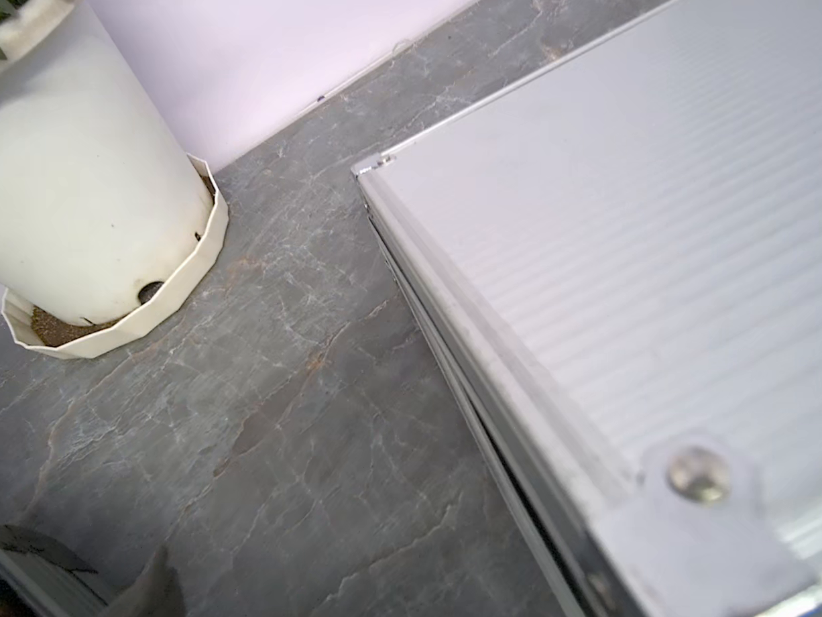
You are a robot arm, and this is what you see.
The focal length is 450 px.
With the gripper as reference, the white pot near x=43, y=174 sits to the left.
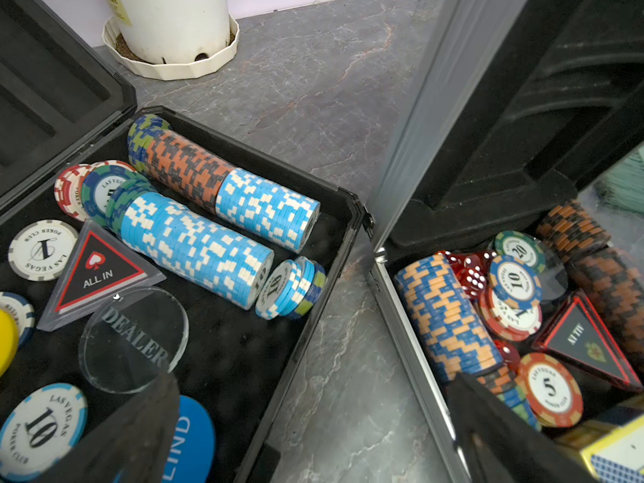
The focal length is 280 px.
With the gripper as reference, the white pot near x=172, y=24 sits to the left.
